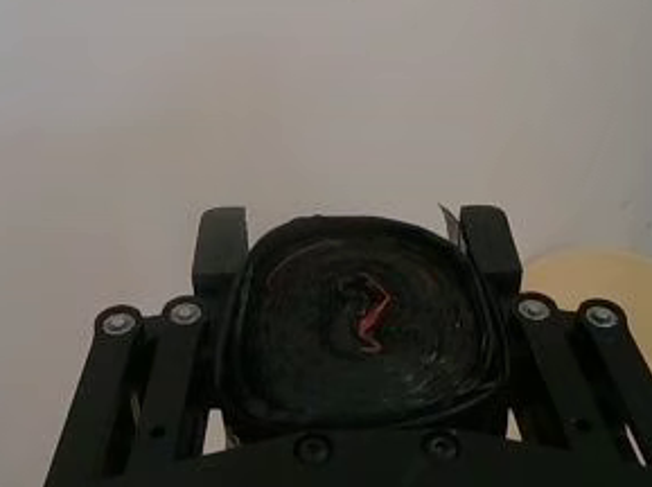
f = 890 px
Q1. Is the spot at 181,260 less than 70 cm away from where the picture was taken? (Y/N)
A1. Y

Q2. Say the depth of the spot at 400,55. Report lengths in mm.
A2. 407 mm

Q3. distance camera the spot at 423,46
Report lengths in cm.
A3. 42 cm

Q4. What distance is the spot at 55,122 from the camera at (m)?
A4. 0.28 m

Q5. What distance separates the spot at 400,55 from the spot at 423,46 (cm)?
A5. 2 cm

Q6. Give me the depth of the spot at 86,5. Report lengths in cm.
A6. 27 cm

